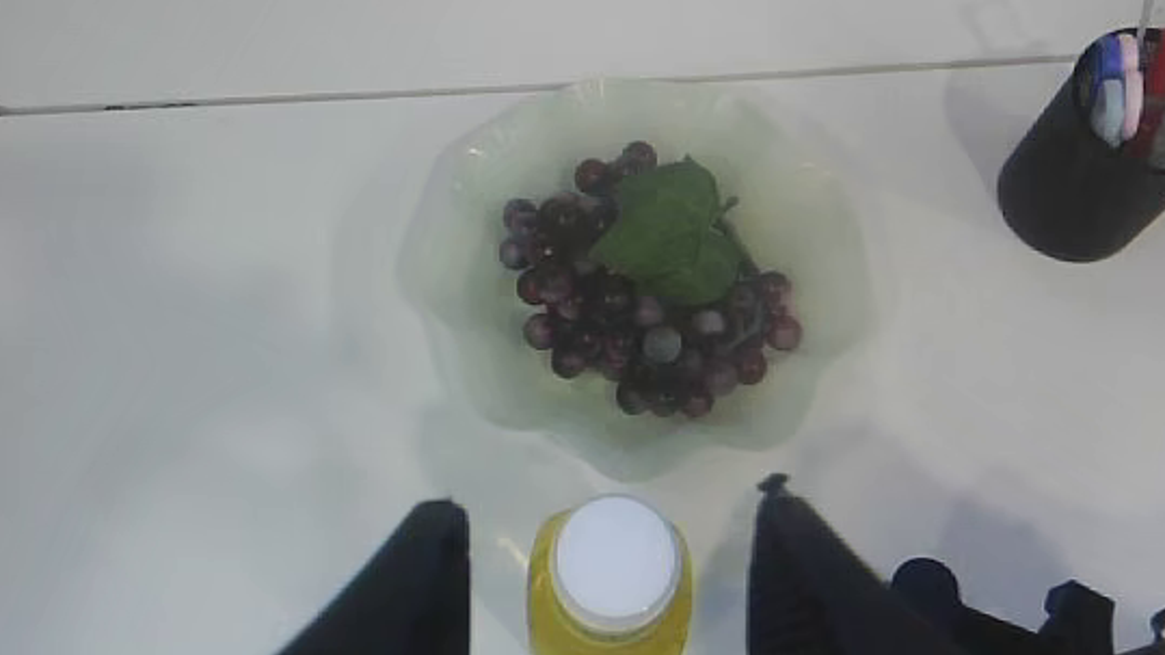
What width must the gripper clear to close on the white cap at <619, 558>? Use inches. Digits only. 1.5
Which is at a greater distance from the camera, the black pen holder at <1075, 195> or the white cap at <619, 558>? black pen holder
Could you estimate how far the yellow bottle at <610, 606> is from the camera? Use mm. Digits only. 321
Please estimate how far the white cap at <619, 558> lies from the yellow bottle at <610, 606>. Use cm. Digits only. 1.4
